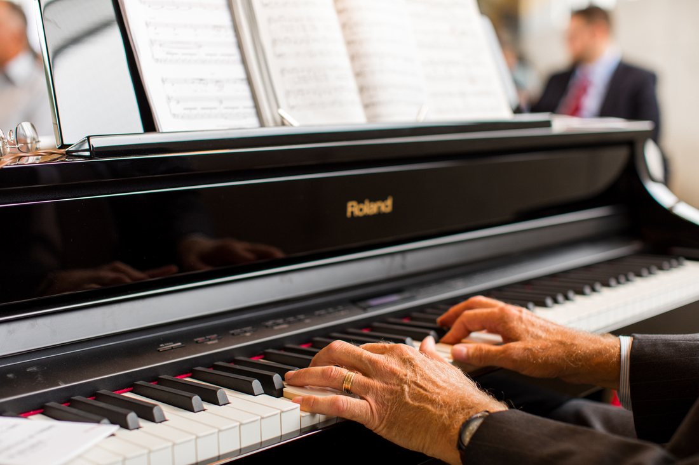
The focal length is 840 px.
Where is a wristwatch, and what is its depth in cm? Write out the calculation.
Pixel: (469, 430)
Opposite edges: (459, 452), (484, 410)
Size in pixels = sqrt((484 - 459)**2 + (452 - 410)**2) = 49 px
Real size ~ 4.0 cm
Depth = focal length * real size / size in pixels = 840 * 4.0 / 49 = 68.6 cm
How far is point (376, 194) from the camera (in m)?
0.924
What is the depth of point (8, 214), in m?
0.675
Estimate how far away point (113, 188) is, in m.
0.728
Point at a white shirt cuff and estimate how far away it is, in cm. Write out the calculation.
Pixel: (624, 373)
Opposite edges: (624, 335), (624, 408)
Size in pixels = 408 - 335 = 73 px
Real size ~ 7.2 cm
Depth = focal length * real size / size in pixels = 840 * 7.2 / 73 = 82.8 cm
